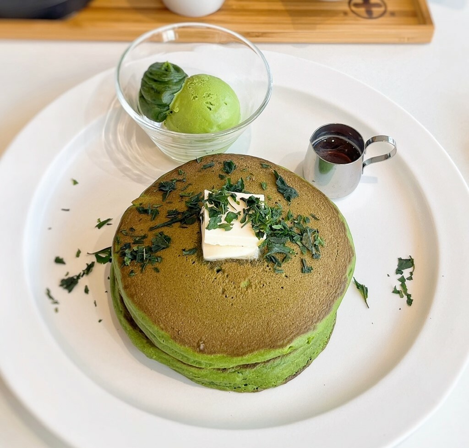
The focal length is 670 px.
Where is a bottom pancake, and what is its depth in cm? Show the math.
Pixel: (236, 373)
Edges: (129, 337), (307, 366)
Size in pixels = sqrt((307 - 129)**2 + (366 - 337)**2) = 180 px
Real size ~ 9.8 cm
Depth = focal length * real size / size in pixels = 670 * 9.8 / 180 = 36.5 cm
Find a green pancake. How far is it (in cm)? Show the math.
Pixel: (229, 292)
Edges: (112, 249), (335, 309)
Size in pixels = sqrt((335 - 112)**2 + (309 - 249)**2) = 231 px
Real size ~ 12.4 cm
Depth = focal length * real size / size in pixels = 670 * 12.4 / 231 = 36.0 cm
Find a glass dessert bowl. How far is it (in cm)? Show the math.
Pixel: (195, 62)
Edges: (115, 79), (271, 84)
Size in pixels = sqrt((271 - 115)**2 + (84 - 79)**2) = 156 px
Real size ~ 10.9 cm
Depth = focal length * real size / size in pixels = 670 * 10.9 / 156 = 46.8 cm
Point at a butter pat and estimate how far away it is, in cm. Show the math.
Pixel: (232, 237)
Edges: (220, 259), (247, 193)
Size in pixels = sqrt((247 - 220)**2 + (259 - 193)**2) = 71 px
Real size ~ 3.7 cm
Depth = focal length * real size / size in pixels = 670 * 3.7 / 71 = 34.9 cm
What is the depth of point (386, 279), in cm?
40.8
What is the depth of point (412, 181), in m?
0.443
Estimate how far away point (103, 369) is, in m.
0.372
